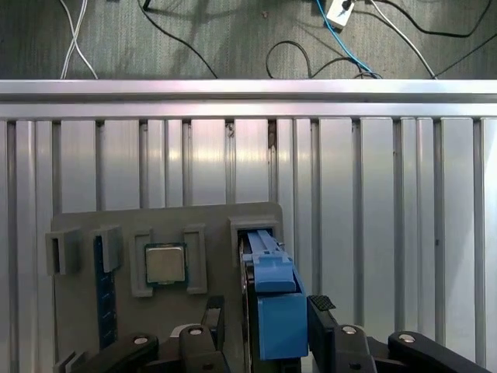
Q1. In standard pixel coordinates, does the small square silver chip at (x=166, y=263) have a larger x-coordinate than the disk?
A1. no

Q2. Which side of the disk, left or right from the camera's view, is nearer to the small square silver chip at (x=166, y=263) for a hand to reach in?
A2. left

